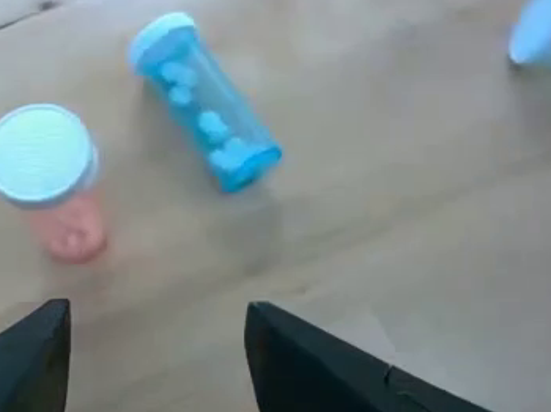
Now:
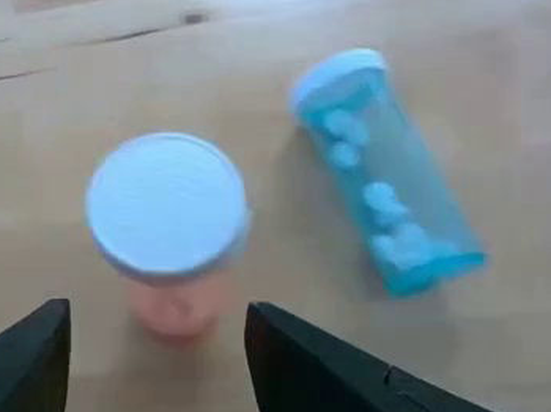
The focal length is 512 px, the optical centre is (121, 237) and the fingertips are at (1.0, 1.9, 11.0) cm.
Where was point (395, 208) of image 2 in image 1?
[222, 128]
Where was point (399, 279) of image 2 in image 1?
[229, 180]
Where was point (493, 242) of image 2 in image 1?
[295, 140]
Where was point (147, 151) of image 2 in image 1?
[17, 122]
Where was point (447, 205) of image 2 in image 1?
[254, 118]
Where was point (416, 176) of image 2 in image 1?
[231, 102]
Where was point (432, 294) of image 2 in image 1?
[256, 187]
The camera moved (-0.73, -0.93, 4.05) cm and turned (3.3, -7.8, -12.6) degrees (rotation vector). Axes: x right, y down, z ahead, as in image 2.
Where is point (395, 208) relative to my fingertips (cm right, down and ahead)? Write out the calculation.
Match in image 1: (222, 128)
Lens distortion: small
With the camera's turn undone = (222, 128) rotated by (-3.3, 7.8, 12.6) degrees = (314, 188)
Shift in x = 314 - 395 = -81 px
Pixels from centre = 314 - 121 = 193 px
Depth = (focal length * move right - pixels from centre * move ahead) / shift = (512 * (-0.73) - 193 * 4.05) / (-81) = (-373.76 - 781.65) / (-81) = -1155.41 / (-81) = 14.3 cm
Right of the camera = (x - centre x) * depth / focal length = (395 - 121) * 14.3 / 512 = 7.7 cm
Down from the camera = (y - centre y) * depth / focal length = (208 - 237) * 14.3 / 512 = -0.8 cm
From the fingertips = (right, down, depth) - fingertips = (7.7, -0.8, 14.3) - (1.0, 1.9, 11.0) = (6.7, -2.7, 3.3) cm
Between the fingers? no
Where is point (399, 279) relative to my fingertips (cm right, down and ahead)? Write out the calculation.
Match in image 1: (229, 180)
Lens distortion: small
With the camera's turn undone = (229, 180) rotated by (-3.3, 7.8, 12.6) degrees = (310, 241)
Shift in x = 310 - 399 = -89 px
Pixels from centre = 310 - 121 = 189 px
Depth = (focal length * move right - pixels from centre * move ahead) / shift = (512 * (-0.73) - 189 * 4.05) / (-89) = (-373.76 - 765.45) / (-89) = -1139.21 / (-89) = 12.8 cm
Right of the camera = (x - centre x) * depth / focal length = (399 - 121) * 12.8 / 512 = 7.0 cm
Down from the camera = (y - centre y) * depth / focal length = (279 - 237) * 12.8 / 512 = 1.1 cm
From the fingertips = (right, down, depth) - fingertips = (7.0, 1.1, 12.8) - (1.0, 1.9, 11.0) = (6.0, -0.8, 1.8) cm
Between the fingers? no
